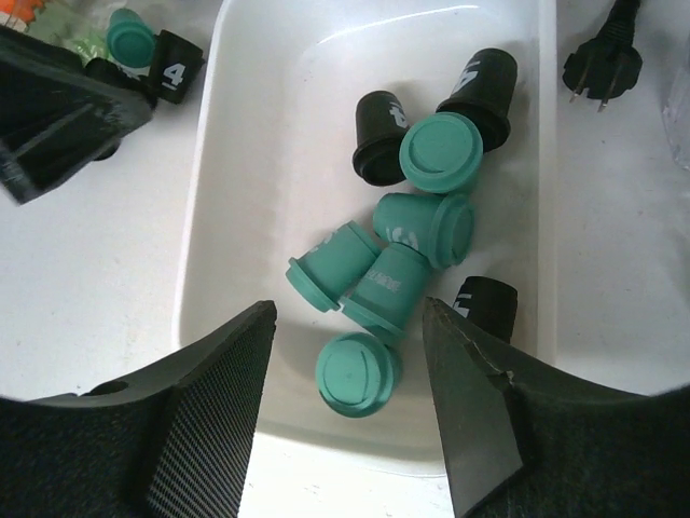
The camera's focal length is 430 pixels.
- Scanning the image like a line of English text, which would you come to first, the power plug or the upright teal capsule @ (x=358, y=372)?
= the upright teal capsule
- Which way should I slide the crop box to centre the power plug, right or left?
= right
